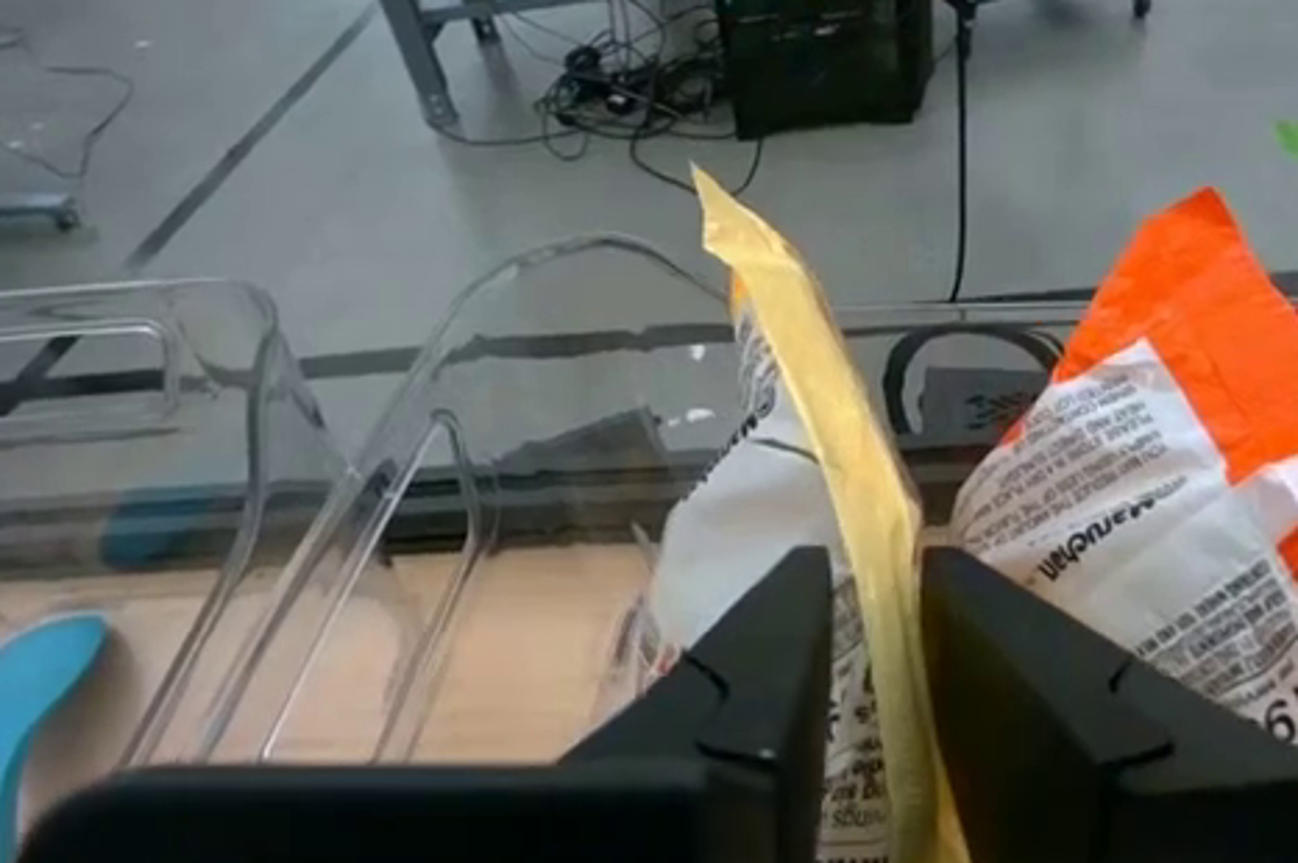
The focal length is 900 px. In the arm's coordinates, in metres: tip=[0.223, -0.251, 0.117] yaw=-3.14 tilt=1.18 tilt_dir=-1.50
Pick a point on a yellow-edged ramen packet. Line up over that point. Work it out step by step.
Yellow-edged ramen packet: pixel (795, 393)
Where the gripper would land: (870, 578)
Offset right in the picture ~ -0.007 m
Offset up in the picture ~ 0.022 m
Picture right, in the arm's axes = (cos(yaw), sin(yaw)) = (cos(-3.14), sin(-3.14)) = (-1.000, -0.002)
Picture up, in the arm's axes = (-sin(yaw), cos(yaw)) = (0.002, -1.000)
Move = offset right * picture right + offset up * picture up = -0.007 * (-1.000, -0.002) + 0.022 * (0.002, -1.000) = (0.007, -0.022) m
New position = tip + move = (0.223, -0.251) + (0.007, -0.022) = (0.230, -0.273) m
Length of the move = sqrt(0.007**2 + (-0.022)**2) = 0.023 m
Lined up before the move (within 0.02 m)? 0.023 >= 0.02, so no
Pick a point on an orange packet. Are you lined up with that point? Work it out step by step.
Orange packet: pixel (1254, 533)
Where the gripper would land: (870, 578)
Offset right in the picture ~ 0.044 m
Offset up in the picture ~ -0.001 m
Picture right, in the arm's axes = (cos(yaw), sin(yaw)) = (cos(-3.14), sin(-3.14)) = (-1.000, -0.002)
Picture up, in the arm's axes = (-sin(yaw), cos(yaw)) = (0.002, -1.000)
Move = offset right * picture right + offset up * picture up = 0.044 * (-1.000, -0.002) + (-0.001) * (0.002, -1.000) = (-0.044, 0.001) m
New position = tip + move = (0.223, -0.251) + (-0.044, 0.001) = (0.179, -0.250) m
Length of the move = sqrt((-0.044)**2 + 0.001**2) = 0.044 m
Lined up (within 0.02 m)? 0.044 >= 0.02, so no
